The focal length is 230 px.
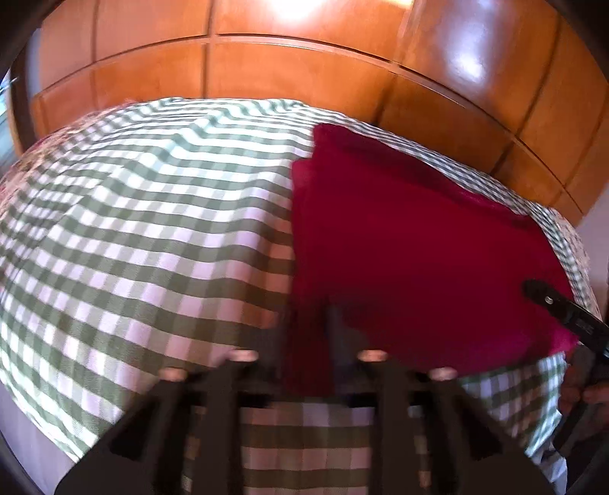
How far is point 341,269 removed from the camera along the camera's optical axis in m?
0.151

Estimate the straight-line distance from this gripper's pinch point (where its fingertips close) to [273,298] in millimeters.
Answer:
29

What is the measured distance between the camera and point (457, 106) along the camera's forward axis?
0.363m

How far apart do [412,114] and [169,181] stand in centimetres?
49.5

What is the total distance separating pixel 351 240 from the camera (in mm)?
164

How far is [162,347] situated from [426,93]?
0.592m

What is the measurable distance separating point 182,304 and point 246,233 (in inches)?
2.84

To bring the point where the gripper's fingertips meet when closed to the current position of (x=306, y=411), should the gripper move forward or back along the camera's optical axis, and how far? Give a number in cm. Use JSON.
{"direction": "back", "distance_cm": 2.2}

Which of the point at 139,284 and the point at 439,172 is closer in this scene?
the point at 139,284

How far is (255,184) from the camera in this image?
217mm

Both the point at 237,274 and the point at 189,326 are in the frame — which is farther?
the point at 237,274

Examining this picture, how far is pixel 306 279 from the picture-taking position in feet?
0.479

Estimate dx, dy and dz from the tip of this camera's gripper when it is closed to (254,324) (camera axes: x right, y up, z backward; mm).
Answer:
(-29, -8, -7)

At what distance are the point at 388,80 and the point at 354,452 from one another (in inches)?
22.19

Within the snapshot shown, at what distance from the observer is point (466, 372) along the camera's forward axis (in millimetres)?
121

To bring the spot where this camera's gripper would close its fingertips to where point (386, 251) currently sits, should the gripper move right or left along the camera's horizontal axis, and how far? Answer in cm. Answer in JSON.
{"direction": "right", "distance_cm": 6.2}

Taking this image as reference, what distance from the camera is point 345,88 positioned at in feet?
1.282

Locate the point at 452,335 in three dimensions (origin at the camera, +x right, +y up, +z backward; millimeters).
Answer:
(102, -54, -128)

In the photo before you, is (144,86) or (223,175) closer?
(223,175)

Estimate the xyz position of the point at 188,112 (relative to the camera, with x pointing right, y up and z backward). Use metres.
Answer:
(-0.201, 0.254, -0.323)

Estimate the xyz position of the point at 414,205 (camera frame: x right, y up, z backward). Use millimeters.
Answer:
(106, 47, -198)

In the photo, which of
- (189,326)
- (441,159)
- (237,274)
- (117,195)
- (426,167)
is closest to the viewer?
(189,326)

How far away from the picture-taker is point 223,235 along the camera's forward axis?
0.179 meters

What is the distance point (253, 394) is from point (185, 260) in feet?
0.411

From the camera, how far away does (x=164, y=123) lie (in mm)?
270

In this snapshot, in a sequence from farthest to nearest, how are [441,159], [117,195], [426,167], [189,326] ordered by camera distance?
1. [441,159]
2. [426,167]
3. [117,195]
4. [189,326]

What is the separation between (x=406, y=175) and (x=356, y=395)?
231mm
